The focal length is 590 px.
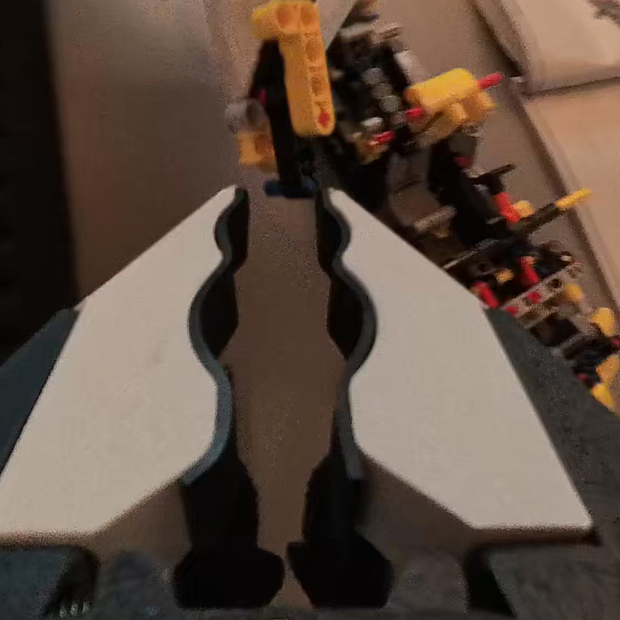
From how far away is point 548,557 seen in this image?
0.07 m

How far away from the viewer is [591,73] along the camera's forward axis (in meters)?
0.34

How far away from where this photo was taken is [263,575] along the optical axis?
24.9 cm

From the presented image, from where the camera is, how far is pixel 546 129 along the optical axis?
0.34 metres

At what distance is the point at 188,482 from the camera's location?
0.07 metres

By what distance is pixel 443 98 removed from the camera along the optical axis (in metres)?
0.25

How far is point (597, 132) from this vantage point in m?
0.35
